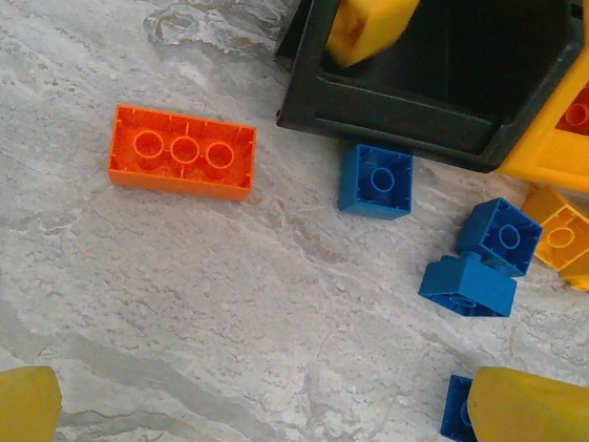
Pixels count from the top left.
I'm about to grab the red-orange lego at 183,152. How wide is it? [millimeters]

around 35 millimeters

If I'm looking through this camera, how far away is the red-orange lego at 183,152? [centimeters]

around 19.2 centimeters

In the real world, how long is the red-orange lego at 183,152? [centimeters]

around 6.4 centimeters

